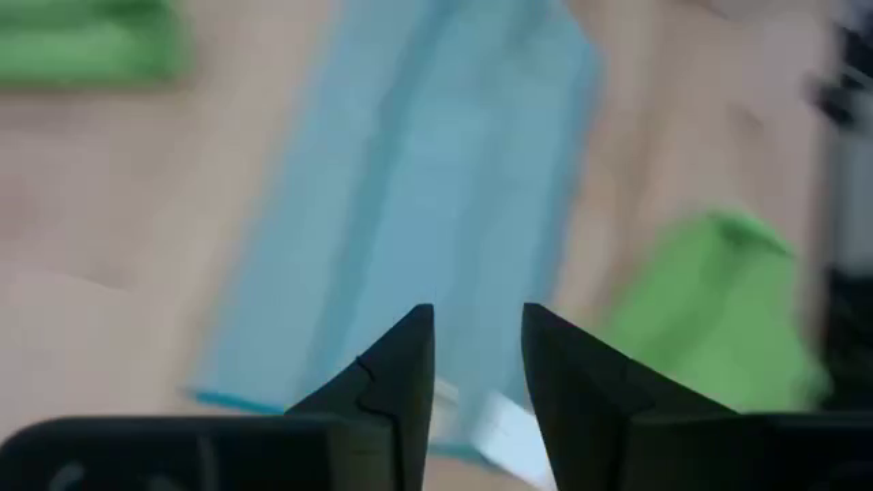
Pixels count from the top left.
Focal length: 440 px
Toward the small white tag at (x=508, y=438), does the cloth at (x=699, y=321) need to move up or down in the image?
A: up
B: down

B

Which side of the small white tag are the jaws on in the picture, left or right?
A: right
B: left

B

If the robot picked up the small white tag, which horizontal direction would it need to carry it to reach the cloth at (x=699, y=321)?
A: right
B: left

A

Is the light blue towel at (x=419, y=202) currently left of the gripper?
A: No
B: Yes

B

